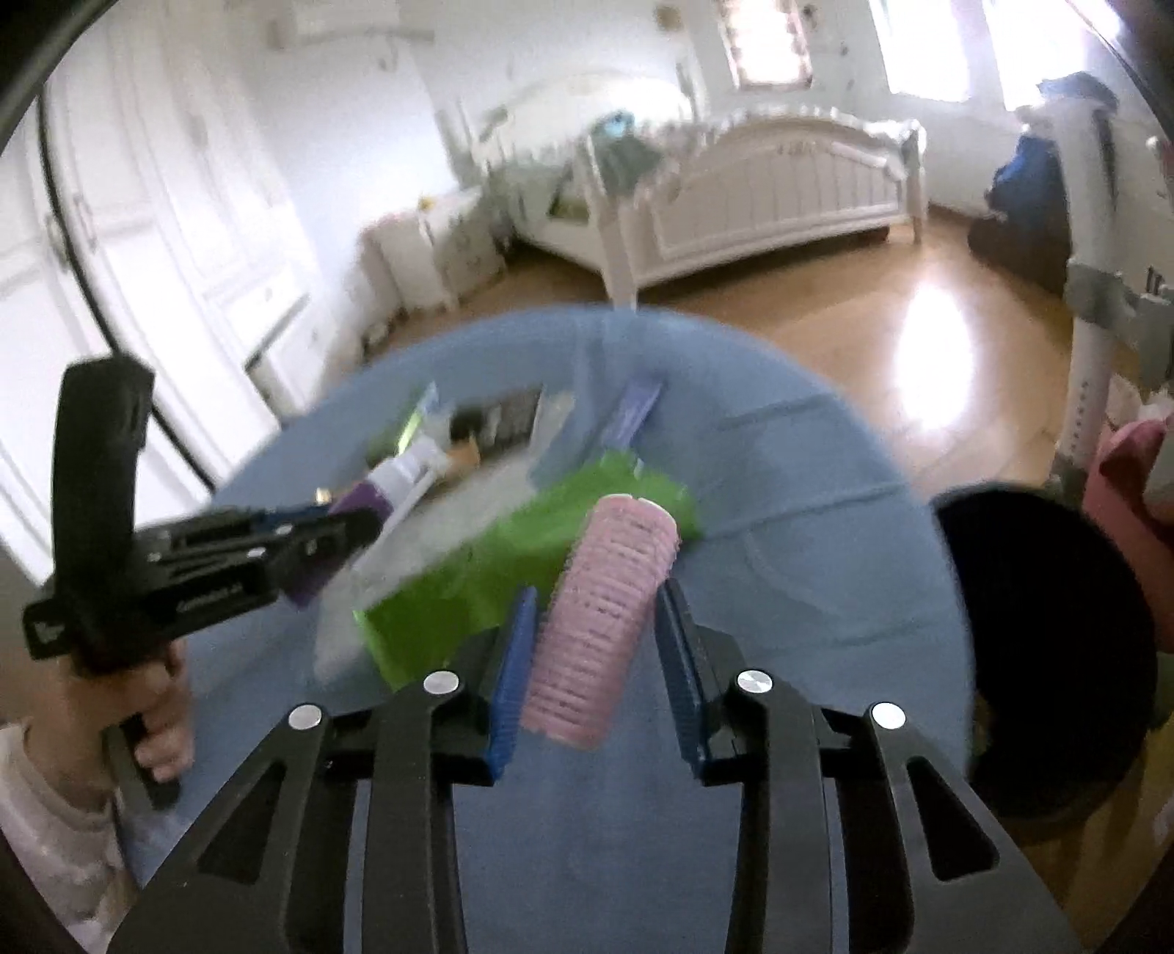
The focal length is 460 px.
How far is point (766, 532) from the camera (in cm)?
17.5
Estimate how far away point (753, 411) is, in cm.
22.2
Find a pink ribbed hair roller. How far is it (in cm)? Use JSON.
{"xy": [617, 568], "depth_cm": 11.8}
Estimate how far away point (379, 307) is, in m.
2.416
